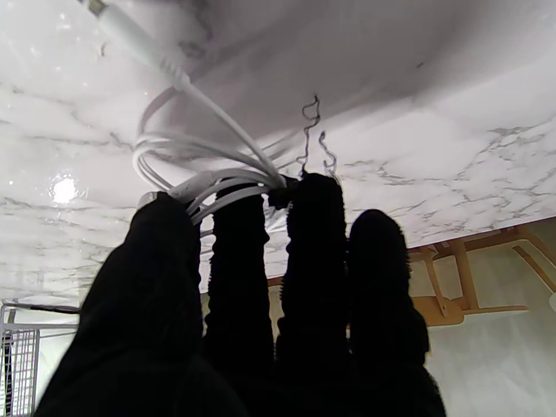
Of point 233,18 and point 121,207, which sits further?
point 121,207

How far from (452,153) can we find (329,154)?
0.072m

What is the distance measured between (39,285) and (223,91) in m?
0.343

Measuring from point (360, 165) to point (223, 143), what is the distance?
81mm

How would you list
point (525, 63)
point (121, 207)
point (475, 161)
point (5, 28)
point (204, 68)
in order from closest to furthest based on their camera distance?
point (5, 28) < point (204, 68) < point (525, 63) < point (121, 207) < point (475, 161)

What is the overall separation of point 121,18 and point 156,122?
0.138 ft

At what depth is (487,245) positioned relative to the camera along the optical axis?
2.096 feet

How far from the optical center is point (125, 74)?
0.090 metres

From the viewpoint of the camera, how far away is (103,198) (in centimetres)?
15.8

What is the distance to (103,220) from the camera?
185mm

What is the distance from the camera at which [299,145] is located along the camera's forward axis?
0.146 meters

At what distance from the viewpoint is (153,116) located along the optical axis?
11.0 centimetres

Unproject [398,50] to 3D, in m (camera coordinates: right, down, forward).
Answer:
(0.037, -0.049, 0.105)

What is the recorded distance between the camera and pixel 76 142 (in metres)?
0.113

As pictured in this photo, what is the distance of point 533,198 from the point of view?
11.57 inches

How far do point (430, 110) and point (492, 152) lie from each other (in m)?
0.076

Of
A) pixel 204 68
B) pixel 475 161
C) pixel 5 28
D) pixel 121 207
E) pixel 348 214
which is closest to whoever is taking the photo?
pixel 5 28

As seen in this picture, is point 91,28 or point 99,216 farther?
point 99,216

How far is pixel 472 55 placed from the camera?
0.113 m

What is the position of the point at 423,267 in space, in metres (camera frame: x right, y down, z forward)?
(0.284, 0.117, 0.658)

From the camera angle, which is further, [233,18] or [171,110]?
[171,110]

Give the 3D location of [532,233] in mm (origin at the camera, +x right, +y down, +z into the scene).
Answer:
(456, 47, 624)

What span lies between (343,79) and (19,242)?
0.223 m
